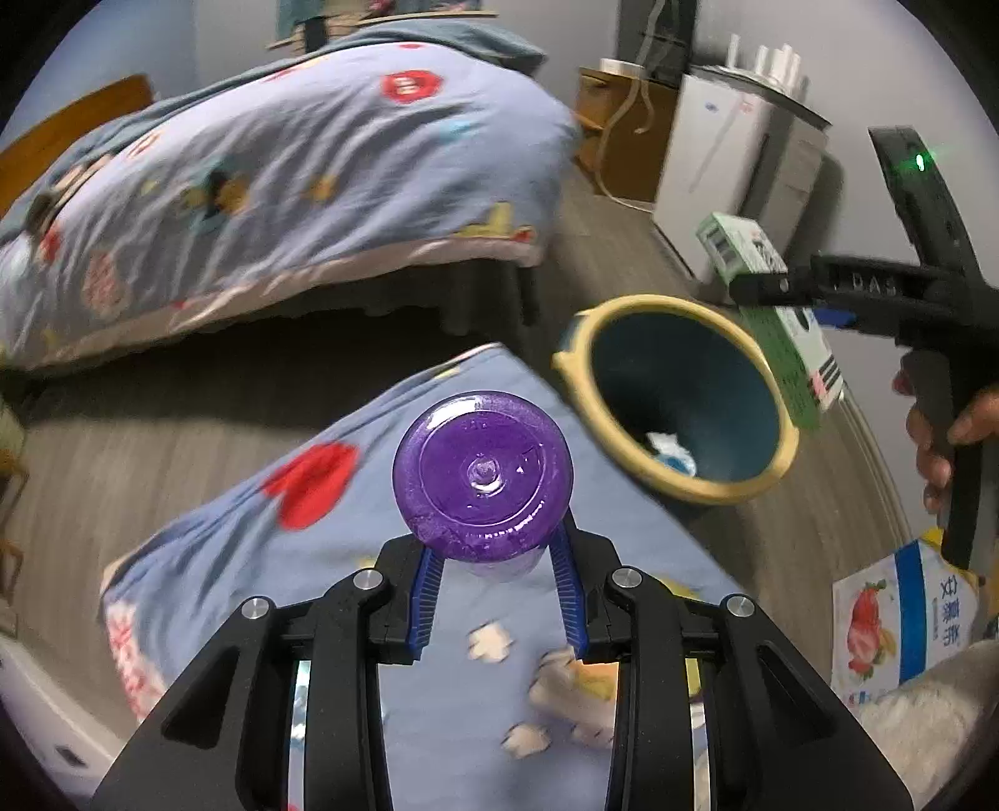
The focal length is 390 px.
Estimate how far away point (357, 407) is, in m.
0.631
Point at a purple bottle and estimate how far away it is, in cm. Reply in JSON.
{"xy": [484, 468], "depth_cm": 8.5}
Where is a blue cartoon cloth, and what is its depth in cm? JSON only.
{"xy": [449, 708], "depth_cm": 20.4}
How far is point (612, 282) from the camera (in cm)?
89.3
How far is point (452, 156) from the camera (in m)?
0.326
